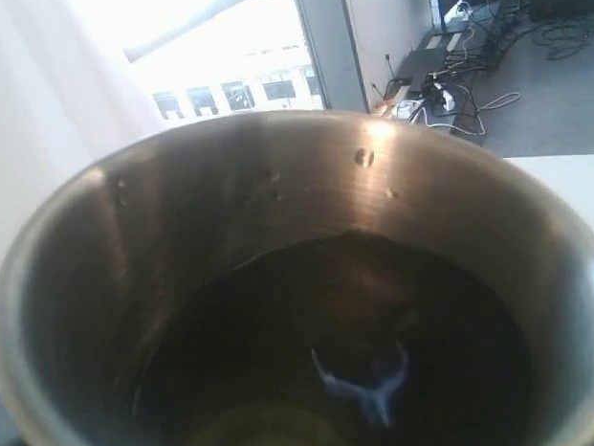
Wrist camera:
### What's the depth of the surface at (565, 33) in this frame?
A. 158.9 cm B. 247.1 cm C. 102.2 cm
B.

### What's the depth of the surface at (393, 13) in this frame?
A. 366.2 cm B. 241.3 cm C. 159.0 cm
B.

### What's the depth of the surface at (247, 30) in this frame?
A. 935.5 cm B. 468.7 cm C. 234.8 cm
C.

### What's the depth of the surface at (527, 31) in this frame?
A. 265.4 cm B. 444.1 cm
A.

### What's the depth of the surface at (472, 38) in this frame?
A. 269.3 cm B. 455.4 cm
A.

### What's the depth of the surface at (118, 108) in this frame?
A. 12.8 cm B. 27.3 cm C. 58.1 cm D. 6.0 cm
C.

